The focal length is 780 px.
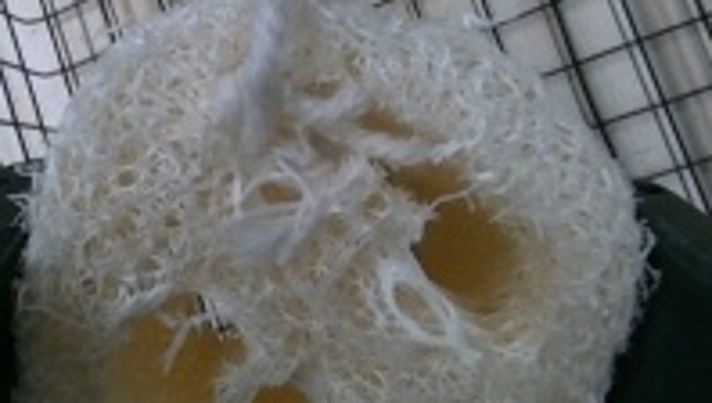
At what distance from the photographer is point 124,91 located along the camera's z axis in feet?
0.19

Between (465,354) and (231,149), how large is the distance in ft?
0.08

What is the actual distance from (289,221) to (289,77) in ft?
0.04

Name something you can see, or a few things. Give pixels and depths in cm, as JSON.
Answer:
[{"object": "pale loofah sponge", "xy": [318, 296], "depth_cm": 6.3}]

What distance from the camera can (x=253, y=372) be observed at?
0.07 metres

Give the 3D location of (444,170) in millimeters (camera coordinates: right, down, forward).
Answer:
(7, -2, 62)

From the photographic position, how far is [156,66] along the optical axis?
0.191ft

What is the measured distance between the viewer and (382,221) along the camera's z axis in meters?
0.06

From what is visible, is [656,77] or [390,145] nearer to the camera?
[390,145]

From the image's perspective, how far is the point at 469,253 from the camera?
66 mm

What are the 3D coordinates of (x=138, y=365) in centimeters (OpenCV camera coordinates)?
(-1.8, 1.4, 6.5)

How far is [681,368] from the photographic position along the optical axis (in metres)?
0.08

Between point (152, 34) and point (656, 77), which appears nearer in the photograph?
point (152, 34)

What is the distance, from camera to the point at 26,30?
0.17m

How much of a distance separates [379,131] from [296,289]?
1.4cm

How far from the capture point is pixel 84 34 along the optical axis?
168 millimetres

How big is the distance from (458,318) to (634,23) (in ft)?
0.39
